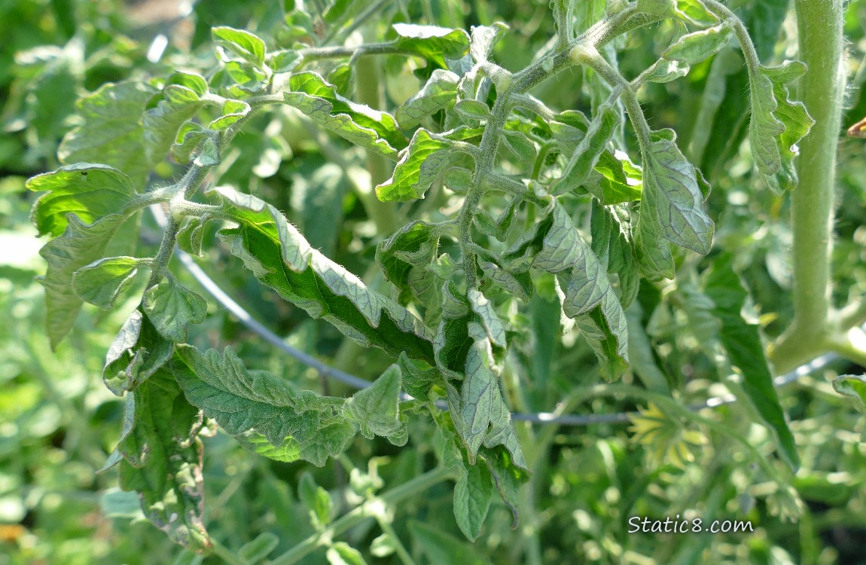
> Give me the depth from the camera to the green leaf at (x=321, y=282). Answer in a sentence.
I'd estimate 31.9 centimetres.
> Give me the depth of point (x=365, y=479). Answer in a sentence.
I'd estimate 44.2 centimetres.
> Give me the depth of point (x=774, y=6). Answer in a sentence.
I'd estimate 41.9 centimetres.
